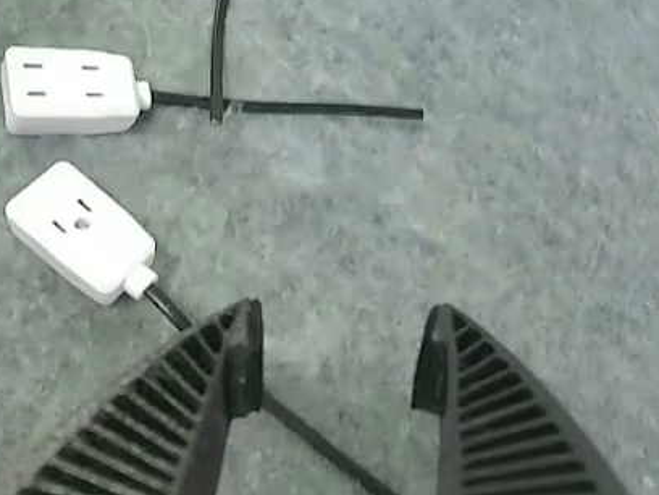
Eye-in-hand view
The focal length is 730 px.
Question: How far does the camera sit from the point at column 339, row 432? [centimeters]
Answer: 29.4 cm.

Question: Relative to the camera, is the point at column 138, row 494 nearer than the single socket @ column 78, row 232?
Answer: Yes.

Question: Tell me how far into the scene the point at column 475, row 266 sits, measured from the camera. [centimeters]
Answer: 34.6 cm.

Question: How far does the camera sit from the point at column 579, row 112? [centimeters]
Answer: 40.9 cm.

